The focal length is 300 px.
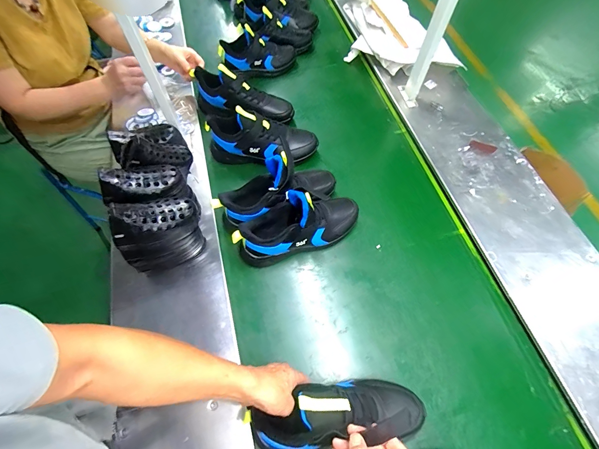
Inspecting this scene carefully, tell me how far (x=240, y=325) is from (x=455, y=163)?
0.663m

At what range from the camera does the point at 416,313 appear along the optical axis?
0.631 metres

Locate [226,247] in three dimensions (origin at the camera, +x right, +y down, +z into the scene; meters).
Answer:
(-0.165, 0.053, 0.672)

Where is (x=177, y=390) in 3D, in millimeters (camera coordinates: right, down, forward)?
(-152, 206, 365)

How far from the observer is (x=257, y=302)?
640mm

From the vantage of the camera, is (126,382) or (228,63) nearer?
(126,382)

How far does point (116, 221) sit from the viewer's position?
0.466 m

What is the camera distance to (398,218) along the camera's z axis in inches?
28.88

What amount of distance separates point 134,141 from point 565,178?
4.603ft

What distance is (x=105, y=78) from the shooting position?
2.463ft

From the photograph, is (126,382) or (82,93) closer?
(126,382)

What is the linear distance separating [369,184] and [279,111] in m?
0.314

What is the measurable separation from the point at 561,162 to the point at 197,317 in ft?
4.429

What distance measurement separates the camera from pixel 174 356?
36.0 centimetres

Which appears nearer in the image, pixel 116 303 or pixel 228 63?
pixel 116 303

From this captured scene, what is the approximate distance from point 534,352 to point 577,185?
2.720 feet

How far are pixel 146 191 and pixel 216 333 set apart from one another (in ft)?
1.005

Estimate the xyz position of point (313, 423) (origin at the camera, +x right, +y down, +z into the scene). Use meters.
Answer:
(0.021, 0.301, 0.446)

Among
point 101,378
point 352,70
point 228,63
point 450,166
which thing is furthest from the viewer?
point 352,70

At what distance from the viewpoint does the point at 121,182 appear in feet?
1.702

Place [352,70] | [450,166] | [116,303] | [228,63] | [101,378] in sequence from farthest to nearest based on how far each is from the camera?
1. [352,70]
2. [228,63]
3. [450,166]
4. [116,303]
5. [101,378]

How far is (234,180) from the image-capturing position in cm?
81.2

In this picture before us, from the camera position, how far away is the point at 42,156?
3.275ft
